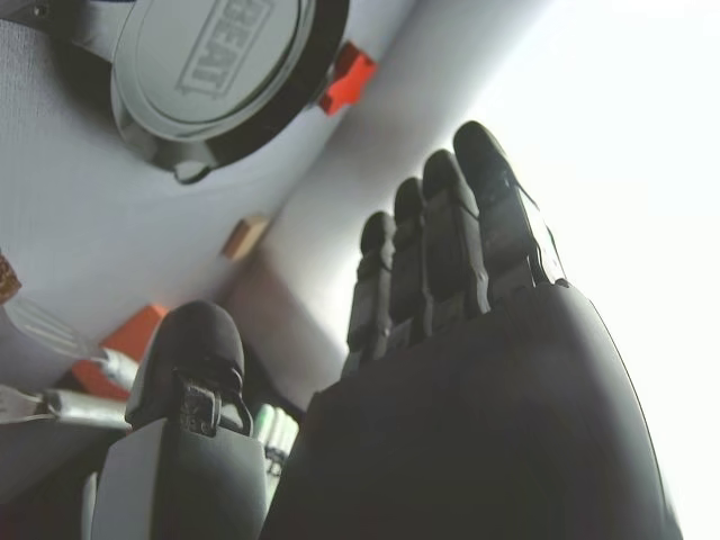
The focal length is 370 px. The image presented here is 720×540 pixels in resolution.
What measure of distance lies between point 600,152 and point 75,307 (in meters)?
0.483

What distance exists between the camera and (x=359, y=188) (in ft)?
1.441

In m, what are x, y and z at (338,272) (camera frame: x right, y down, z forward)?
(-0.063, -0.020, 0.496)

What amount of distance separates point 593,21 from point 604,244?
0.205 metres

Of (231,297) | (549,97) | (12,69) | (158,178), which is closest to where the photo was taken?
(12,69)

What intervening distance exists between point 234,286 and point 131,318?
18.2 cm

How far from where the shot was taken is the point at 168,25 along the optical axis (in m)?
0.174

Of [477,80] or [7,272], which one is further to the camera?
[477,80]

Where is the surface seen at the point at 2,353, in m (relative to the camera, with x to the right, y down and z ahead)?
(-0.284, 0.049, 0.267)

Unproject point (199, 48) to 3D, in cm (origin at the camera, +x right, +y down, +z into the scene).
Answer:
(-10.0, -12.8, 19.7)

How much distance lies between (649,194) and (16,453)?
2.428 ft

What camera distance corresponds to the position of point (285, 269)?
0.519m

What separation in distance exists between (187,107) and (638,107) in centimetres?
36.3

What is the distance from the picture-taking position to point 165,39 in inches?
7.05

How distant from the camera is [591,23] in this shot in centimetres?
30.6

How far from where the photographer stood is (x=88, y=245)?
257 millimetres

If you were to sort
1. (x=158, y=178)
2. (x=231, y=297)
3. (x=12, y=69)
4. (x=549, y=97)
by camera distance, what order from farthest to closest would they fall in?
(x=231, y=297) > (x=549, y=97) > (x=158, y=178) > (x=12, y=69)

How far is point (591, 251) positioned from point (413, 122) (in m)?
0.234

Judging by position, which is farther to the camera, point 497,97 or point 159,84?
point 497,97

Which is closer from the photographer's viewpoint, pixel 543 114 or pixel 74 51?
pixel 74 51

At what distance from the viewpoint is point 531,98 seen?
0.347 m

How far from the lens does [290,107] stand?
28.0 cm

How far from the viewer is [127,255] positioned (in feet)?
0.989
